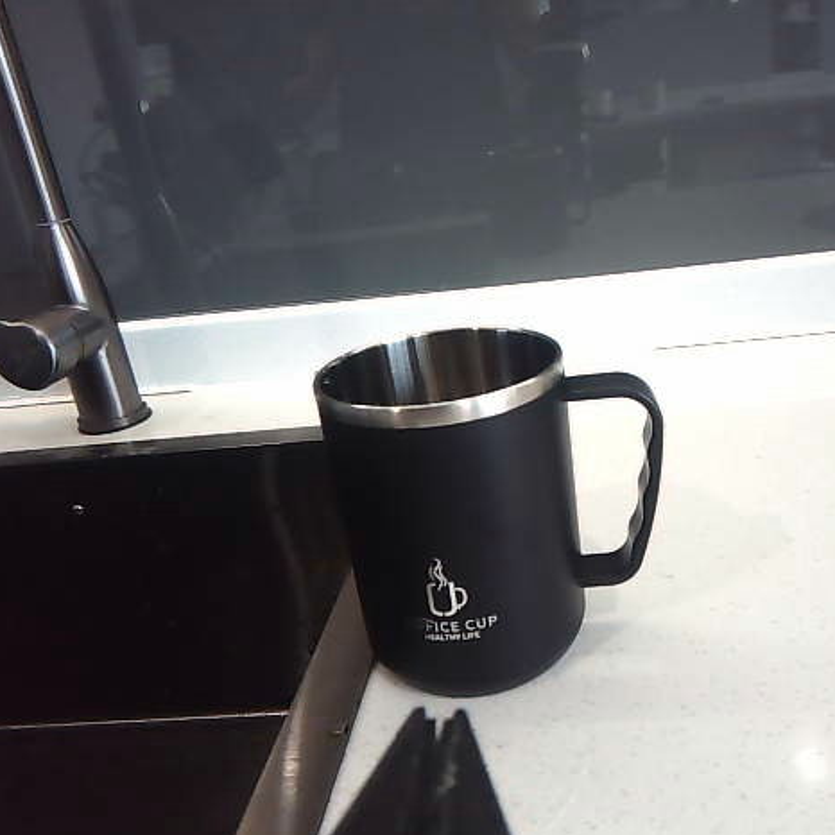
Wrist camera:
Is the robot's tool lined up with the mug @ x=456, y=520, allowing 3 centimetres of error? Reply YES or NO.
NO.

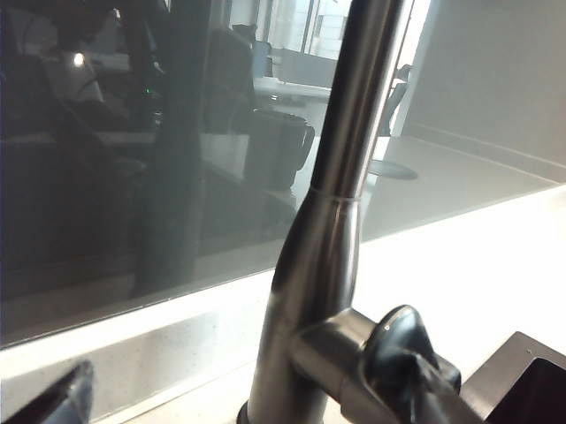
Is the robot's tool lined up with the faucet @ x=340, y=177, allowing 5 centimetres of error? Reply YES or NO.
YES.

